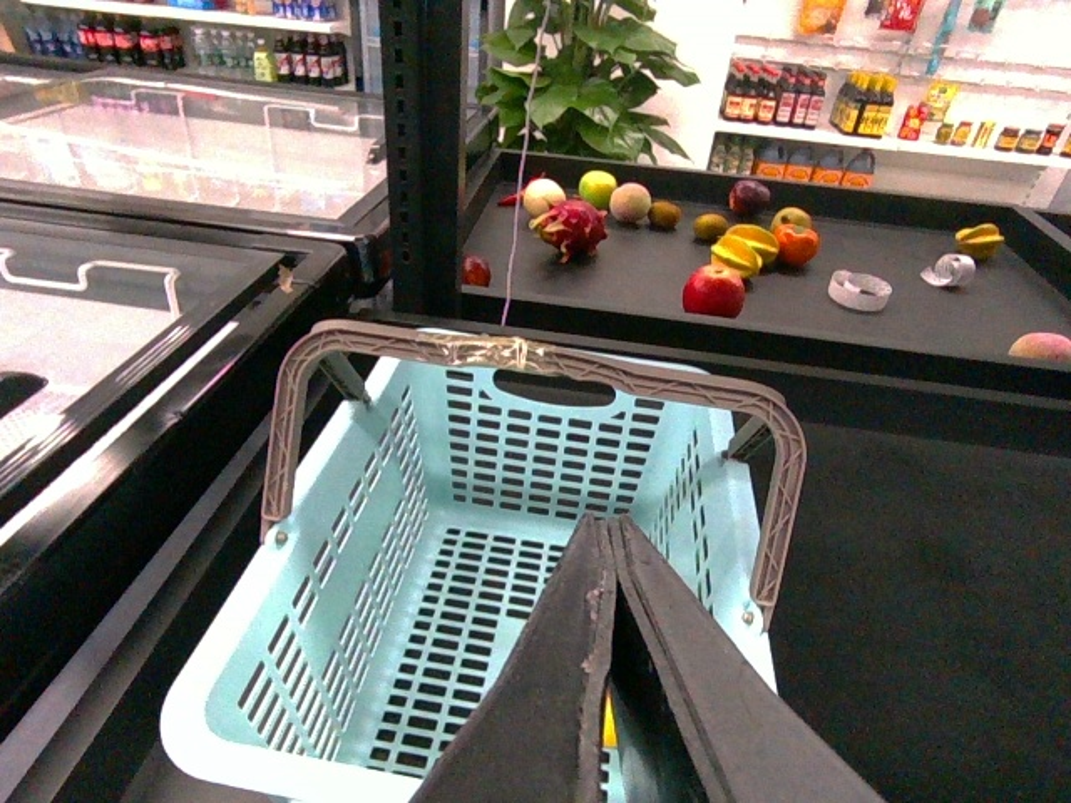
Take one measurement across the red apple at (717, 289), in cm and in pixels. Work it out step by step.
Real size ≈ 9.4 cm
Opposite edges: (685, 285), (745, 293)
Size in the image = √((745 − 685)² + (293 − 285)²) = 61 px
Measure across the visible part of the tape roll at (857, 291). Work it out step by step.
Real size ≈ 10.3 cm
Opposite edges: (828, 287), (889, 297)
Size in the image = √((889 − 828)² + (297 − 287)²) = 62 px
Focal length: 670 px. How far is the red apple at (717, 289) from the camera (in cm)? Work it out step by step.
Distance from the camera = focal length × real size ÷ size in the image = 670 × 9.4 ÷ 61 = 103.2 cm
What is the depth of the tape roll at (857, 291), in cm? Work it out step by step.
Distance from the camera = focal length × real size ÷ size in the image = 670 × 10.3 ÷ 62 = 111.3 cm
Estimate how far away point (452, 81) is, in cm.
74.3
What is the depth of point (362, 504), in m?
0.489
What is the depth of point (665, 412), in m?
0.594
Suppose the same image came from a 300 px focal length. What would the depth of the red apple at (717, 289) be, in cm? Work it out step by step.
Distance from the camera = focal length × real size ÷ size in the image = 300 × 9.4 ÷ 61 = 46.2 cm
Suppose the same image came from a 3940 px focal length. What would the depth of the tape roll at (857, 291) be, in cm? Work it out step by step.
Distance from the camera = focal length × real size ÷ size in the image = 3940 × 10.3 ÷ 62 = 654.5 cm
